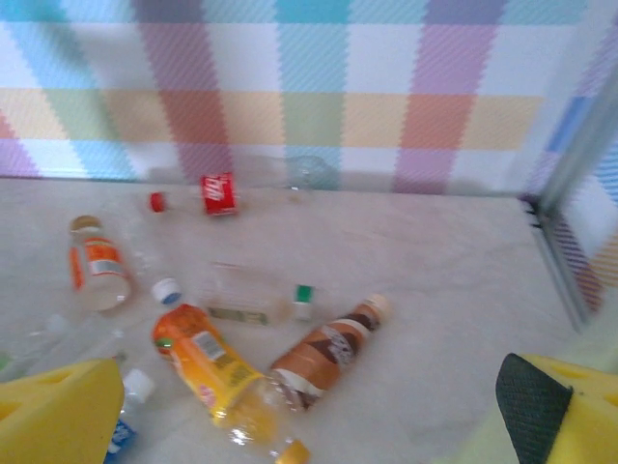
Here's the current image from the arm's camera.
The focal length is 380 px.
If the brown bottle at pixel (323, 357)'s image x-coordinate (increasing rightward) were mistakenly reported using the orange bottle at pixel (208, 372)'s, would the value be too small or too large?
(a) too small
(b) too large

a

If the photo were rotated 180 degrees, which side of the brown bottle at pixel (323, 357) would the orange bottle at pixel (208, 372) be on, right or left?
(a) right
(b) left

a

